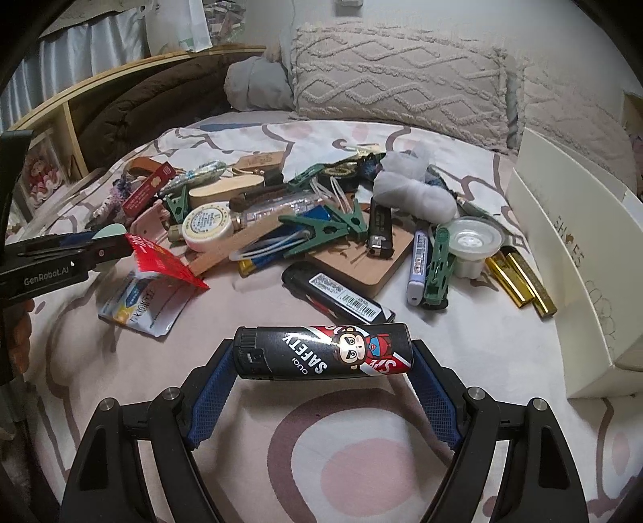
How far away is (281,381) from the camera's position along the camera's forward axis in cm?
12.6

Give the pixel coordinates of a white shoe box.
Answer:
(574, 249)

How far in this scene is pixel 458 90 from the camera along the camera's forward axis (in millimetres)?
462

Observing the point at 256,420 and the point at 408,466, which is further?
the point at 256,420

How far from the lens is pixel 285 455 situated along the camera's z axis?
97 mm

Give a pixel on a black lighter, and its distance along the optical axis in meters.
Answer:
[323,352], 0.100 meters

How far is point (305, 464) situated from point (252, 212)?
0.614 feet

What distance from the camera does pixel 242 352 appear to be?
100mm

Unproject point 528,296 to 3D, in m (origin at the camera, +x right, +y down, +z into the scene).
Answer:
(0.162, 0.015, 0.148)

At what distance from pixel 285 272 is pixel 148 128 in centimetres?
70.0

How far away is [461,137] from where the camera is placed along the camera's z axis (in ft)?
1.764

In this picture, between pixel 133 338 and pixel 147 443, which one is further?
pixel 133 338

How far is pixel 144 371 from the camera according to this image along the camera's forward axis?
0.408ft

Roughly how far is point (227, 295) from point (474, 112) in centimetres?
74.7

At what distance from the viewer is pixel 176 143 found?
43.7cm

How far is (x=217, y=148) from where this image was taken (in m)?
0.409

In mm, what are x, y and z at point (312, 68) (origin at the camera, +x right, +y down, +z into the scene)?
(-33, -602, 529)

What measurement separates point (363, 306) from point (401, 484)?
105 millimetres

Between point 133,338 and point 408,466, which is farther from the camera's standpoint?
point 133,338
